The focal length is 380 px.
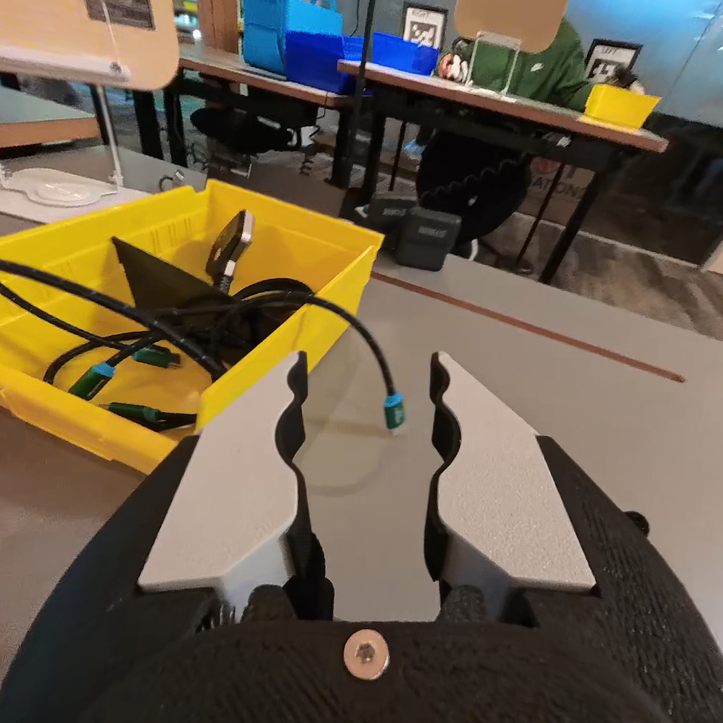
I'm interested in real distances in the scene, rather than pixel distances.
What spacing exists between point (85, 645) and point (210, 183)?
18.55 inches

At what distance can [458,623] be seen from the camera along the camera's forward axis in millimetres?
50

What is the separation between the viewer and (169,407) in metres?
0.312

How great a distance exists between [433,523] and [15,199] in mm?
718

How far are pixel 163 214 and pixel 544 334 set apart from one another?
47.0cm

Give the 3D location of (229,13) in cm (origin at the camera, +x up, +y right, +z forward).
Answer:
(206.9, -78.1, 247.7)

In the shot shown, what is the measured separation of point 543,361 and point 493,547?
0.447 metres

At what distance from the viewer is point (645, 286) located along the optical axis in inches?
109.46

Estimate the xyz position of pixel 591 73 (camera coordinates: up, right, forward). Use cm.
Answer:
(146.6, 118.5, 205.4)

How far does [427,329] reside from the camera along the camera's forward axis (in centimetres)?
47.5

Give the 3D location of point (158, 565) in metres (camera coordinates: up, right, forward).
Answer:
(-0.035, -0.034, 0.063)

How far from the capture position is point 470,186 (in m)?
1.634

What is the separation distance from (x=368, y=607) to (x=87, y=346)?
0.293 metres

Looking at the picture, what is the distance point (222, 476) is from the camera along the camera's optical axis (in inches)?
3.21

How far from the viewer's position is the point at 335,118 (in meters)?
3.815

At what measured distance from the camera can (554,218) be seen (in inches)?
141.29

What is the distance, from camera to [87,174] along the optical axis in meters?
0.675
